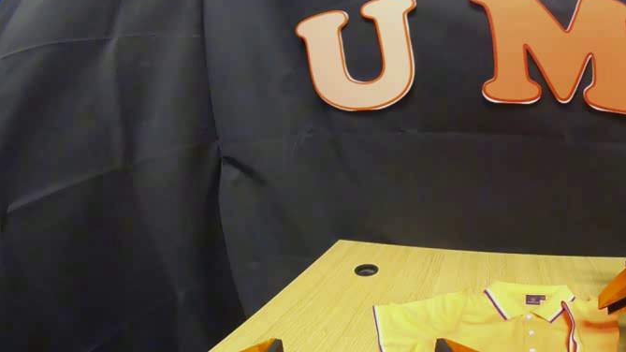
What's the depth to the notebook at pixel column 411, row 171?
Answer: no notebook in this image
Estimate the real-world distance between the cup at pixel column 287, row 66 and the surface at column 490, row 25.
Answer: not visible
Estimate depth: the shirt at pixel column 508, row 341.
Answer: around 31.0 cm
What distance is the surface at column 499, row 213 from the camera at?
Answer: around 57.2 cm
